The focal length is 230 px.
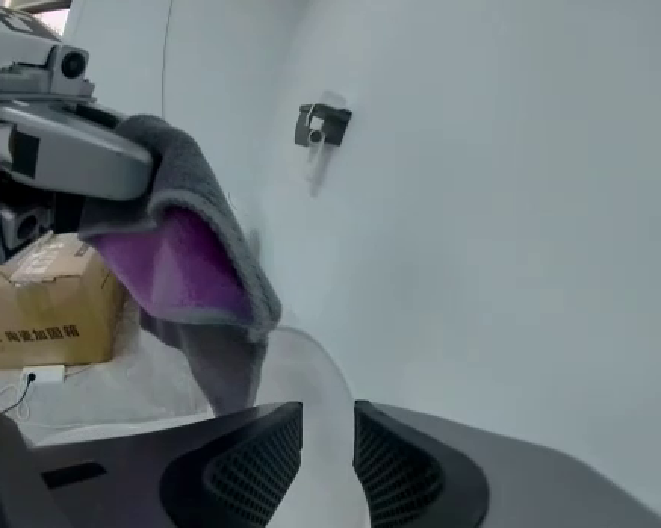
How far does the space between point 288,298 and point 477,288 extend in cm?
75.3

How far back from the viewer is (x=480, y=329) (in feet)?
0.981

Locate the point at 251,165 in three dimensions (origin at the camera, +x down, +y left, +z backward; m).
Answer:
(-0.726, 0.564, -1.568)

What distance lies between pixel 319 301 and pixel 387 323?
11.56 inches

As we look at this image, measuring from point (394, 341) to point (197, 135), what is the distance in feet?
5.570

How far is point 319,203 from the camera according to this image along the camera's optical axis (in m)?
0.748

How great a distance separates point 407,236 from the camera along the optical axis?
436 mm

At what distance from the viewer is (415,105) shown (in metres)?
0.426

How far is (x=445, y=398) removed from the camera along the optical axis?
1.065 ft

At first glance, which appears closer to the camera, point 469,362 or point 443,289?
point 469,362

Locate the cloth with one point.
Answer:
(179, 257)

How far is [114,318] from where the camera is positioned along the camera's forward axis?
2.856ft

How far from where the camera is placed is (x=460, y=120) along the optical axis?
342 millimetres

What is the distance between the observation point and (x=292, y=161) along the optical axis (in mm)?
984

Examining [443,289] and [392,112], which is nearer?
[443,289]

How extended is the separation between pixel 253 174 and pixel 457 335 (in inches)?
66.10

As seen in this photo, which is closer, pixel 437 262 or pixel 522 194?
pixel 522 194

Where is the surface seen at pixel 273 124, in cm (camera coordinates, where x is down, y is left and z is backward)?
(-88.3, 35.2, -132.1)
